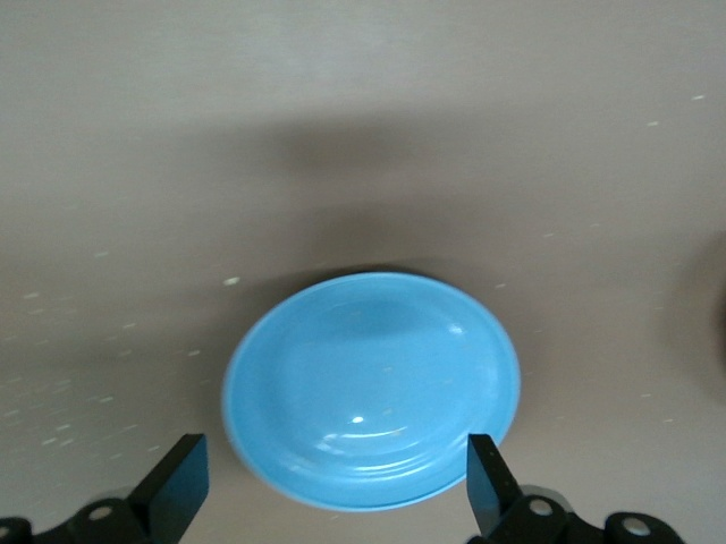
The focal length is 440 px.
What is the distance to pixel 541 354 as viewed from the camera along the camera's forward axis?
0.328 m

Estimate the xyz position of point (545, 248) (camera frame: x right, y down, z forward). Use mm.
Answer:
(120, -19, 295)

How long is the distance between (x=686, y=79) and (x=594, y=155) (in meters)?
0.066

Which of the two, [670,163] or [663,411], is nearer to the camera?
[670,163]

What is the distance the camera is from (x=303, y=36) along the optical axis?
23.5 cm

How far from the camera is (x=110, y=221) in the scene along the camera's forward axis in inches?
10.36

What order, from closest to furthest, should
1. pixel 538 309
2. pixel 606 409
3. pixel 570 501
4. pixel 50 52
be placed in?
1. pixel 50 52
2. pixel 538 309
3. pixel 606 409
4. pixel 570 501

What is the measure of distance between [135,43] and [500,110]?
20.5 cm

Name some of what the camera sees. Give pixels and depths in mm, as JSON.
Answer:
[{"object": "blue plate", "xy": [372, 391], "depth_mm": 320}]

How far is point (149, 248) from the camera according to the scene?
272 millimetres

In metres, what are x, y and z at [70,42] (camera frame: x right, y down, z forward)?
(-0.154, -0.122, 0.227)

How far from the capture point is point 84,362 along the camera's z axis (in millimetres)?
297

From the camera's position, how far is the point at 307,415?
1.057 ft

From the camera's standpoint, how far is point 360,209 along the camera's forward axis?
0.274m

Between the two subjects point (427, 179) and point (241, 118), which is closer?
point (241, 118)

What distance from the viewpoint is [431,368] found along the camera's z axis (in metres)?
0.316

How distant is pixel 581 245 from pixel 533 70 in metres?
0.118

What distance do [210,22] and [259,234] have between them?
11.7cm
